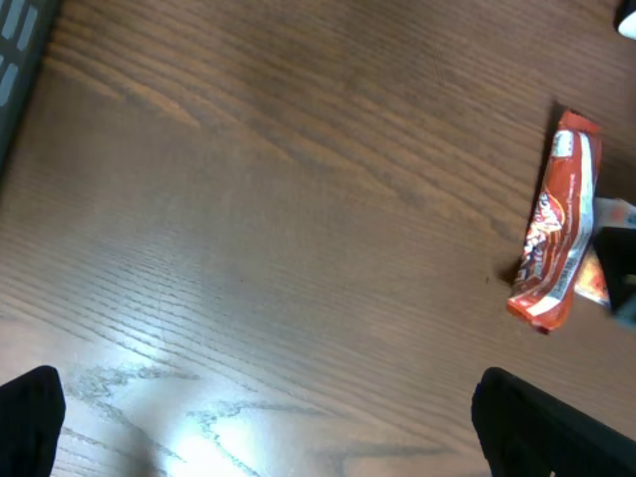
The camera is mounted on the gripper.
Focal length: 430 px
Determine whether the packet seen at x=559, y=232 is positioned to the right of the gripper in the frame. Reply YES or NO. YES.
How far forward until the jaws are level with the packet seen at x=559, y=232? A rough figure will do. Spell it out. Twenty-two centimetres.
